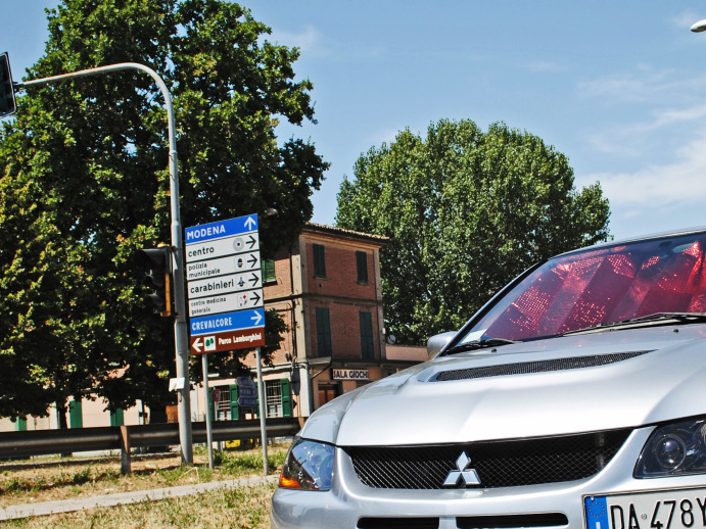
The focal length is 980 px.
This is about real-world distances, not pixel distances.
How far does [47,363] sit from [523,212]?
84.5 ft

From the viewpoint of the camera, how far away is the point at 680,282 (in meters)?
4.10

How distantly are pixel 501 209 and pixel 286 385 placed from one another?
13.4m

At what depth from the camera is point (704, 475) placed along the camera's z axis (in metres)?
2.64

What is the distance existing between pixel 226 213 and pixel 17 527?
1839cm

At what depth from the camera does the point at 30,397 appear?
2731 cm

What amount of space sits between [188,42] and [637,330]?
24.7m

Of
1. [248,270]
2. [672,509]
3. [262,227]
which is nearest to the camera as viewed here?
[672,509]

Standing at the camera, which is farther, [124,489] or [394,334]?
[394,334]

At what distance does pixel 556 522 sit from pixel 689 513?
14.6 inches

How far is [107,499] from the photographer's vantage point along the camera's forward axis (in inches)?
433

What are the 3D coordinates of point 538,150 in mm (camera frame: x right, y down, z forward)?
(9191, -5618, 48077)

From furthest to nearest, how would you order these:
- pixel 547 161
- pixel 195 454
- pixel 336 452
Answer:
pixel 547 161 → pixel 195 454 → pixel 336 452

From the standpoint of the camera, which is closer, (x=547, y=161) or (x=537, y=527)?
(x=537, y=527)

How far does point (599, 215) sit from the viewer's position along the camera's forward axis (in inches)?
1901

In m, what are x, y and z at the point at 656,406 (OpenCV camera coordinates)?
(0.88, 0.41, 2.76)

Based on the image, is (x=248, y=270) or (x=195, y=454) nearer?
(x=248, y=270)

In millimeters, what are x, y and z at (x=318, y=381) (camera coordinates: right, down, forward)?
(-1728, 5892, 49116)

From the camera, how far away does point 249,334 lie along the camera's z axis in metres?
12.2

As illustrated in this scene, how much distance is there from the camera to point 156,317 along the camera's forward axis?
26.2 m

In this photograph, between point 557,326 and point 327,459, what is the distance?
133 cm

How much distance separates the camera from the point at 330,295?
165 ft

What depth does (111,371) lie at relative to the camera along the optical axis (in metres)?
27.5
